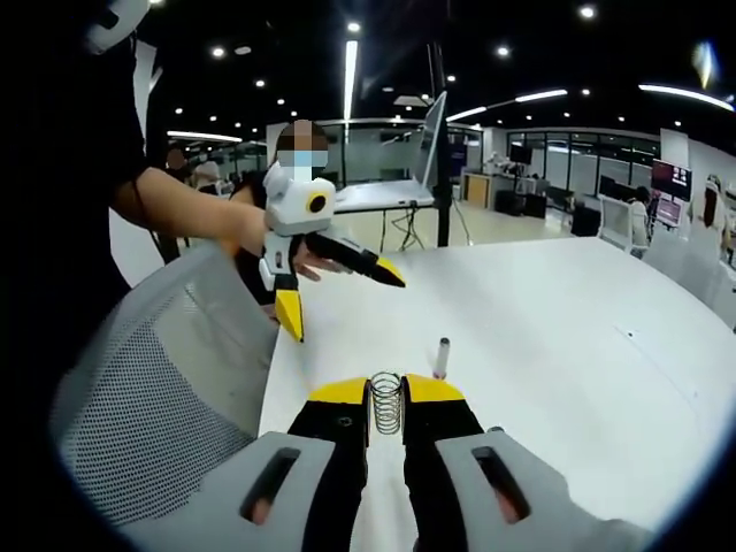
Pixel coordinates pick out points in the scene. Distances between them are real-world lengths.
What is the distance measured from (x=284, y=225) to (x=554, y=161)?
6342mm

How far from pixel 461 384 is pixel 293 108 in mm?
6185

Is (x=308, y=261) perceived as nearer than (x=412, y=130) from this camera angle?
Yes

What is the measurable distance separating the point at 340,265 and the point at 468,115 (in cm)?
652.9

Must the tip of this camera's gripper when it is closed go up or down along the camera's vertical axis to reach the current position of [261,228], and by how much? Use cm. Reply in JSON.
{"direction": "up", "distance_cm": 11.6}

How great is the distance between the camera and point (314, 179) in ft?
0.837

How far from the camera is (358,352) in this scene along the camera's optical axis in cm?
31.6

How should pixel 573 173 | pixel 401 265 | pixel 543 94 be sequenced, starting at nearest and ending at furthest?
pixel 401 265 → pixel 543 94 → pixel 573 173

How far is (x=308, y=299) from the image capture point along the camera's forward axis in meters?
0.446

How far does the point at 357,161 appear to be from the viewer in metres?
5.245

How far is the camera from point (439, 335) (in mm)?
341

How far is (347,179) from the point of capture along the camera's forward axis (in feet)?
17.675

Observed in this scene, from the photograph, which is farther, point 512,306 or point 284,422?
point 512,306

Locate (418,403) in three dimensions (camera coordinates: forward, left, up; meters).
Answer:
(0.084, -0.016, -0.050)

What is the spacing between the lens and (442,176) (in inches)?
25.86

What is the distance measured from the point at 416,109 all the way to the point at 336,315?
6.085m

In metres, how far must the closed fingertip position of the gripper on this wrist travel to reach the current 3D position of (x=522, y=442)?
0.183

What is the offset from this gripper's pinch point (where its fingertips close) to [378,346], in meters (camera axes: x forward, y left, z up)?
(0.200, 0.002, -0.041)

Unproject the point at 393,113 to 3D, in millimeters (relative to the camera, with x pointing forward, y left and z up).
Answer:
(4994, -401, 3825)

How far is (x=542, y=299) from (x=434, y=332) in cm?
25.0

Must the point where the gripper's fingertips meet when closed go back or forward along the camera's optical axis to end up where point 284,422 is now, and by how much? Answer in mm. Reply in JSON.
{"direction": "forward", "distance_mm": 85}

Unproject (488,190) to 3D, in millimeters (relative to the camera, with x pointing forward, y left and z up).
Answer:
(4675, -2386, 1758)

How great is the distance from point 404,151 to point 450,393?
5.876 meters

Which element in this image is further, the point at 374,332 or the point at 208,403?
the point at 374,332

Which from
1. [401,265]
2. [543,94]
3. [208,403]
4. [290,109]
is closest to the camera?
[208,403]

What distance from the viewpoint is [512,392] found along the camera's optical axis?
22.9cm

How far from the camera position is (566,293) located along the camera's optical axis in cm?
41.1
